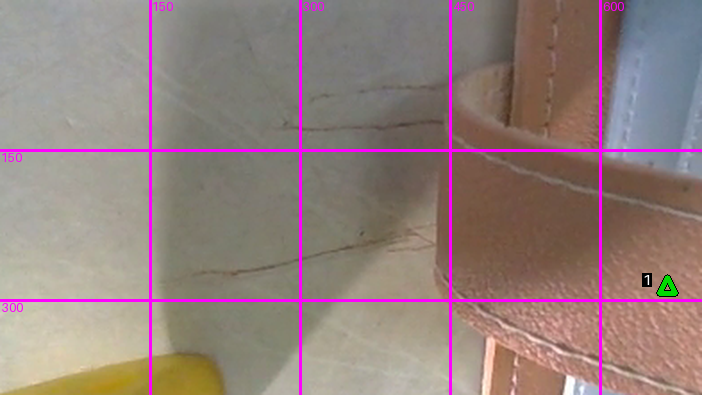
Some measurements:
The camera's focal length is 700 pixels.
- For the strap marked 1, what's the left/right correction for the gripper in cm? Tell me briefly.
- Something like 1.6 cm to the right.
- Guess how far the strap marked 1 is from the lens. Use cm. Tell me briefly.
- I'd estimate 5.3 cm.
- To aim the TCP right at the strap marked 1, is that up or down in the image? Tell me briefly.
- It's up.
